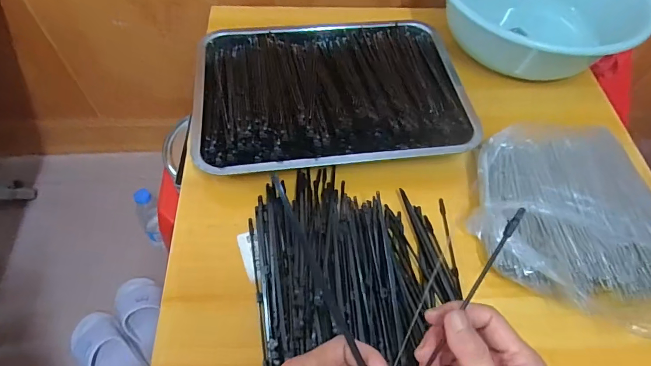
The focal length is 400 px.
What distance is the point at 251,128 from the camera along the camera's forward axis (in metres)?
0.460

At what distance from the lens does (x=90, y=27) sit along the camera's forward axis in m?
0.823

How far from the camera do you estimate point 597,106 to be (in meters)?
0.563

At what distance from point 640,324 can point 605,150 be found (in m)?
0.195

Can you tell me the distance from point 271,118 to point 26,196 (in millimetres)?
927

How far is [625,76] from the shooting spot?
798 millimetres

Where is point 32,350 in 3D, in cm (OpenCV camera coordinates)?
(-66.1, 37.8, 90.1)

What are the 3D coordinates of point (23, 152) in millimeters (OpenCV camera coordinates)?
(-790, -78, 1044)

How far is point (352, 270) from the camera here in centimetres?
39.9

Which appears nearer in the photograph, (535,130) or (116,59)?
(535,130)

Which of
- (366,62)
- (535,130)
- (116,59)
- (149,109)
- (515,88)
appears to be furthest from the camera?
(149,109)

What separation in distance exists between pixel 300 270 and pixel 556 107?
17.79 inches

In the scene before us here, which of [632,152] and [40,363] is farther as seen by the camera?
[40,363]

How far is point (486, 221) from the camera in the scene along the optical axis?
43.5 centimetres

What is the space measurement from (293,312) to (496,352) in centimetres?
18.3

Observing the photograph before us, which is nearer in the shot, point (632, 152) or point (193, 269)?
point (193, 269)

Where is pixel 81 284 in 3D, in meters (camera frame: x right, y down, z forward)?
(-0.647, 0.269, 1.061)

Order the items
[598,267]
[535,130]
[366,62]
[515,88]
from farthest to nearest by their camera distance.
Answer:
[515,88] > [366,62] > [535,130] > [598,267]

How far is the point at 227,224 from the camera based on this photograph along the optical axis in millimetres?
465

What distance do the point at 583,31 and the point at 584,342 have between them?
1.505 feet

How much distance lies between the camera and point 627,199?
17.22 inches

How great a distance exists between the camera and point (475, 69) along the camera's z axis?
664 mm

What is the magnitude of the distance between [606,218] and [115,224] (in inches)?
46.34
